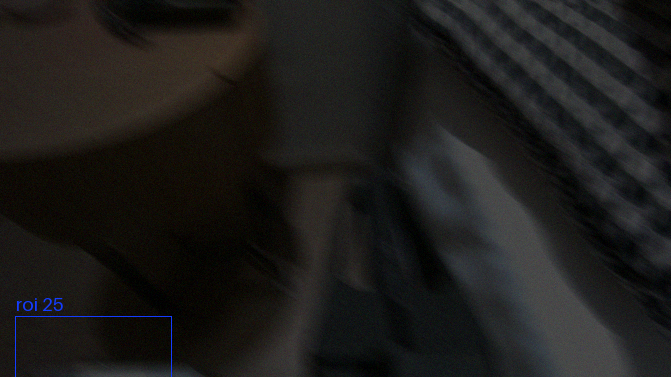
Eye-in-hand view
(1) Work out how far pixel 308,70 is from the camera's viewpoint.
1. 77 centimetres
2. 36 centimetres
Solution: 1
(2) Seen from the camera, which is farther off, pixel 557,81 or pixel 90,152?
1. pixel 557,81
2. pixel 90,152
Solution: 2
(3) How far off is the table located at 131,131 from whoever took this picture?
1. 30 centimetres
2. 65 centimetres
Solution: 1
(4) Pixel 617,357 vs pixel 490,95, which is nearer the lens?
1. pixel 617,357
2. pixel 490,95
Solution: 1
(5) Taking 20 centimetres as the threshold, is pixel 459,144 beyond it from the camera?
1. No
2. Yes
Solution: 2
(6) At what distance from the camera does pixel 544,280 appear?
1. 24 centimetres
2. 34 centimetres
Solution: 1
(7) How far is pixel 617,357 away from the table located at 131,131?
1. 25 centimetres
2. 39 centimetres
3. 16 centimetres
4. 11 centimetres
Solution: 2
